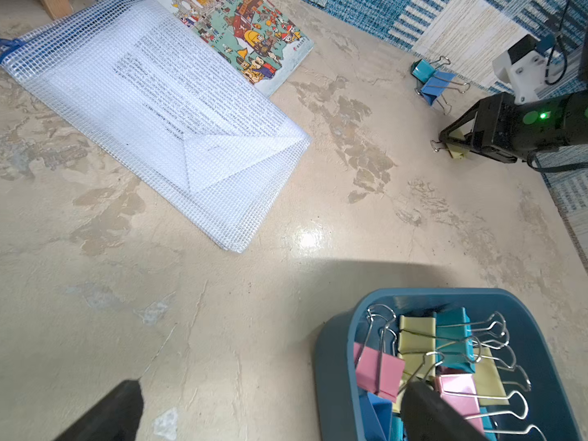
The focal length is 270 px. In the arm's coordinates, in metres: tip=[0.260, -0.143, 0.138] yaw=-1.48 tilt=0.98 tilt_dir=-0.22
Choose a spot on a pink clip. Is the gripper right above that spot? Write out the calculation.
Pink clip: at (392, 365)
Where the gripper would land: (206, 386)
Offset right in the image ~ 0.136 m
Offset up in the image ~ 0.014 m
Image right, in the arm's axes = (cos(yaw), sin(yaw)) = (cos(-1.48), sin(-1.48)) = (0.091, -0.996)
Image up, in the arm's axes = (-sin(yaw), cos(yaw)) = (0.996, 0.091)
Move = offset right * image right + offset up * image up = 0.136 * (0.091, -0.996) + 0.014 * (0.996, 0.091) = (0.026, -0.134) m
New position = tip + move = (0.260, -0.143) + (0.026, -0.134) = (0.286, -0.277) m
Length of the move = sqrt(0.026**2 + (-0.134)**2) = 0.136 m
Lined up (within 0.02 m)? 0.136 >= 0.02, so no
